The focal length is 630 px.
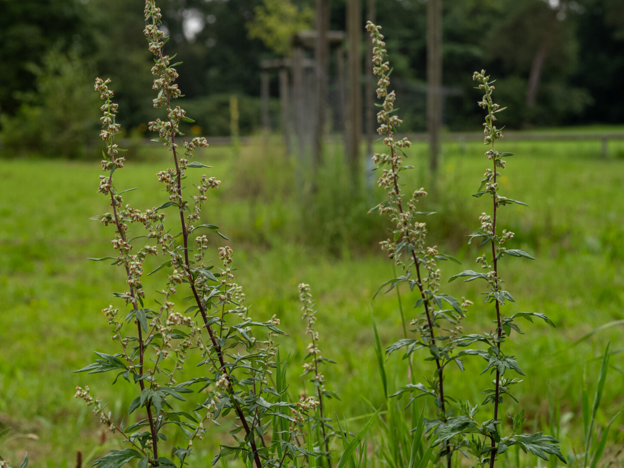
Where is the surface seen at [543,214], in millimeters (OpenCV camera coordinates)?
(2001, -174, 5557)

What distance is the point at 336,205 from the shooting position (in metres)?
4.95

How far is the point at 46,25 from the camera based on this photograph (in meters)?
25.6

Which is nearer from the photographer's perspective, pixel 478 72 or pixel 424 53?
pixel 478 72

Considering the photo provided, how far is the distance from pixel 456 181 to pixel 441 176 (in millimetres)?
129

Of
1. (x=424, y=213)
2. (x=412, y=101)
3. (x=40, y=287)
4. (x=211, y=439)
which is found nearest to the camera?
(x=424, y=213)

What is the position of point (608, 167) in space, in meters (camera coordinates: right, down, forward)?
(5.59, -1.25, 12.13)

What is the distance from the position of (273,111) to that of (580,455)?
89.0 ft

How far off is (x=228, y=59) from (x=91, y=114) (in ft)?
61.8

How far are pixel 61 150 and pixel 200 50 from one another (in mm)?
18766

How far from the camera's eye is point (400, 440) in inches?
58.8

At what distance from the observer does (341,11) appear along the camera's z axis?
34.3 metres

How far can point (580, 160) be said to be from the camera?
13.9 m

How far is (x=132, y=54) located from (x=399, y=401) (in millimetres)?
33537

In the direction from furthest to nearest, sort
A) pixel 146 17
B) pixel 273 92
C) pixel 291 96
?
pixel 273 92, pixel 291 96, pixel 146 17

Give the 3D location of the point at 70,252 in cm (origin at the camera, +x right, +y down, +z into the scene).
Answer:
(-222, 17, 568)

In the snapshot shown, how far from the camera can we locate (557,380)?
2640 millimetres

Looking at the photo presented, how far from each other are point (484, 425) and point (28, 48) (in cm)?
2745

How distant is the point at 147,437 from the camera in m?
0.89

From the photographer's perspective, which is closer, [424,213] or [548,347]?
[424,213]

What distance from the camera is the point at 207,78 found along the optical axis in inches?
1410

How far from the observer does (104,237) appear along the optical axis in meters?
6.48

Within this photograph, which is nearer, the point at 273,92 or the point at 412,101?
the point at 412,101
